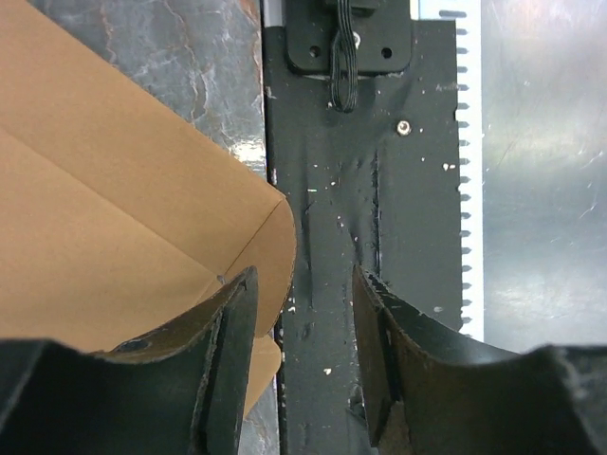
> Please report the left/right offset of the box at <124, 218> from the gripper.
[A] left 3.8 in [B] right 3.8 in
A
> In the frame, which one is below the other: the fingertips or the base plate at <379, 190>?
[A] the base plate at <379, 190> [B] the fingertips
B
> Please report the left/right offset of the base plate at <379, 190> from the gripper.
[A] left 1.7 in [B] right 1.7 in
B
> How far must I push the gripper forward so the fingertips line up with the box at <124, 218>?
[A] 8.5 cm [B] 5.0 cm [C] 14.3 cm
B
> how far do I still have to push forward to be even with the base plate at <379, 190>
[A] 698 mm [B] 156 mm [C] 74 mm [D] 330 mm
C
